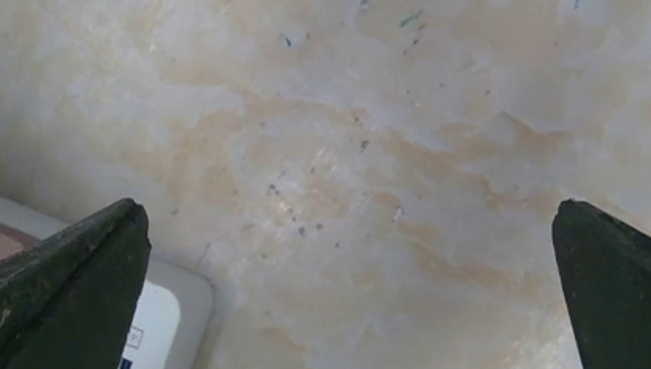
(1) What's the depth to pixel <634, 46>? A rough figure will do.
Solution: 25 centimetres.
(2) Does pixel <585, 274> appear closer to the camera than pixel <355, 282> in this picture?
Solution: Yes.
(3) What is the Euclidean distance between pixel <354, 78> and pixel <246, 127>? A rough figure will do.
Solution: 5 centimetres.
(4) So how far away from us is pixel <255, 189> in this picture? A rough figure will do.
Solution: 28 centimetres.
(5) What is the distance between the camera and pixel <163, 2>? A rough figure will do.
Solution: 29 centimetres.
(6) Checking: how far is pixel <634, 46> from pixel <255, 189>? A rough figure will do.
Solution: 16 centimetres.
(7) Estimate the real-world distance between pixel <163, 2> and pixel <355, 282>. A rough figure will do.
Solution: 14 centimetres.
